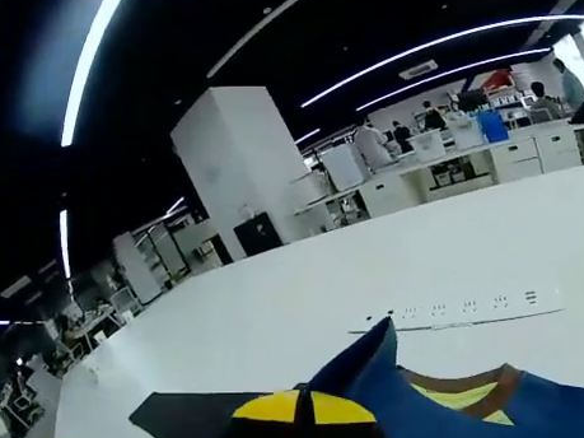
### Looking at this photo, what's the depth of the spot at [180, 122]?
299 centimetres.

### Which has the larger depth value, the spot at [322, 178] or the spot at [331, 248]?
The spot at [322, 178].

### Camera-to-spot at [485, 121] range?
157 centimetres.

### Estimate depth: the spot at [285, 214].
280 centimetres.

